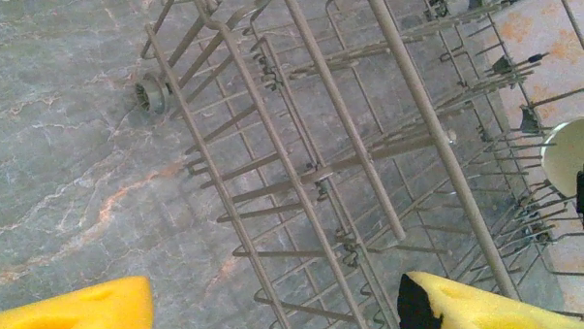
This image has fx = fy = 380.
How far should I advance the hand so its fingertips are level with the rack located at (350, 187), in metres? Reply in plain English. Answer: The rack located at (350, 187) lies ahead of the gripper tips, along the gripper axis, by 0.303 m.
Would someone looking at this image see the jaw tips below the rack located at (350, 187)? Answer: Yes.
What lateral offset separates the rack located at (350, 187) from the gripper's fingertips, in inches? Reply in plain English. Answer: The side-to-side move that centers the gripper on the rack located at (350, 187) is 3.4 in right.
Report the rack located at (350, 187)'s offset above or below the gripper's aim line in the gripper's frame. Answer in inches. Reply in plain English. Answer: The gripper's vertical error to the rack located at (350, 187), expressed in its own frame, is 6.0 in down.
